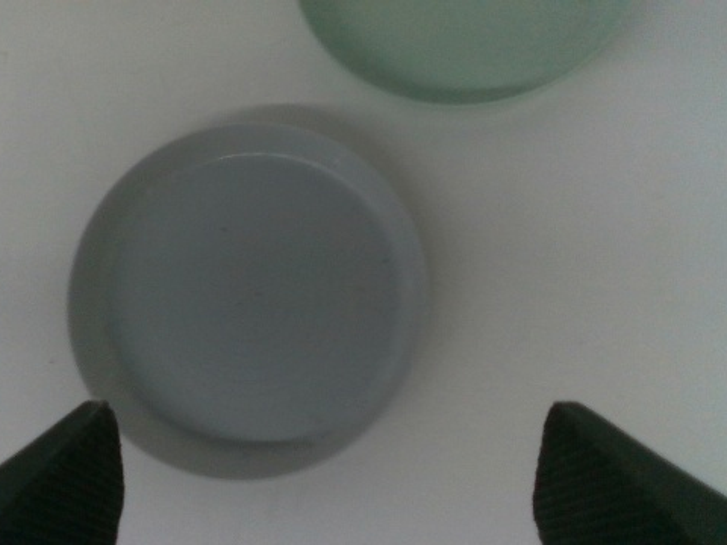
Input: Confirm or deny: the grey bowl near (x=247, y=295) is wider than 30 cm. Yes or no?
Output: No
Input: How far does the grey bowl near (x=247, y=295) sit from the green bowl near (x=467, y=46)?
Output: It comes to 18.1 cm.
